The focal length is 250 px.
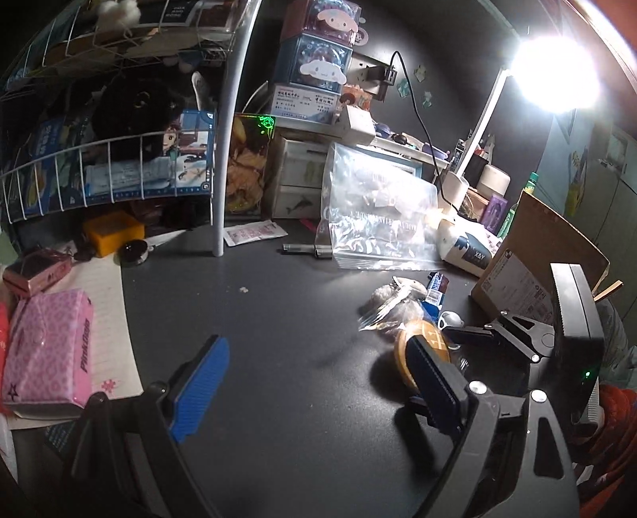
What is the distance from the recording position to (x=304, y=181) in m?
0.344

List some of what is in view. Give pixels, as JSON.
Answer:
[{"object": "box", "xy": [534, 255]}]

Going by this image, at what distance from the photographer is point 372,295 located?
9.96 inches

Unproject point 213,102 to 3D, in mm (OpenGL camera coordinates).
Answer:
(-154, 248, -276)

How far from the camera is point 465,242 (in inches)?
13.52

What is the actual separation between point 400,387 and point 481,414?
0.146 metres

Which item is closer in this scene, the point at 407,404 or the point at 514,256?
the point at 407,404

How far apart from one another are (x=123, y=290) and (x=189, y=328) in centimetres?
9.3

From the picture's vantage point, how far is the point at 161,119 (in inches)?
6.41

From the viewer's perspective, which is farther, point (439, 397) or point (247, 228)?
point (247, 228)

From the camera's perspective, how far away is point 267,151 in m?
0.303

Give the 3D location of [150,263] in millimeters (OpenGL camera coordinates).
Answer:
(-188, 7, -230)

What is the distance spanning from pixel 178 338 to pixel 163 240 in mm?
155

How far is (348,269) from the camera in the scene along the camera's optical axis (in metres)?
0.306

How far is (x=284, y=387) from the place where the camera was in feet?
0.547

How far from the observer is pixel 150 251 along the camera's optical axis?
0.244 metres

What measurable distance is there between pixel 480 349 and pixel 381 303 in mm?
144

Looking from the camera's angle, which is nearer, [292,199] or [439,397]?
[439,397]
